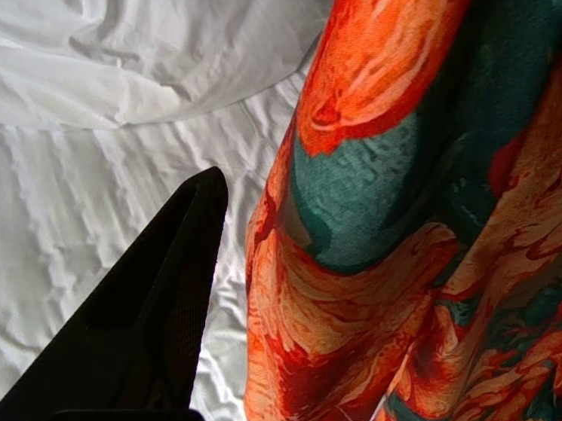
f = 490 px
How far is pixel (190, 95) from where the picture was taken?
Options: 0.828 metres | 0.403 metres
0.828 metres
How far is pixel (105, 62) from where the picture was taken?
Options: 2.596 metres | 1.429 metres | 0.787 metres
0.787 metres
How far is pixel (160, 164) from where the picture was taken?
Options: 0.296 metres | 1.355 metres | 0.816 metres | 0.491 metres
0.816 metres
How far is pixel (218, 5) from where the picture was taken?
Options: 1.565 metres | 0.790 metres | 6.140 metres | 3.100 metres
0.790 metres
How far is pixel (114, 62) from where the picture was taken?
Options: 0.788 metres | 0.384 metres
0.788 metres
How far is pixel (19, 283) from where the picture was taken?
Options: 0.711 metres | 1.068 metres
0.711 metres
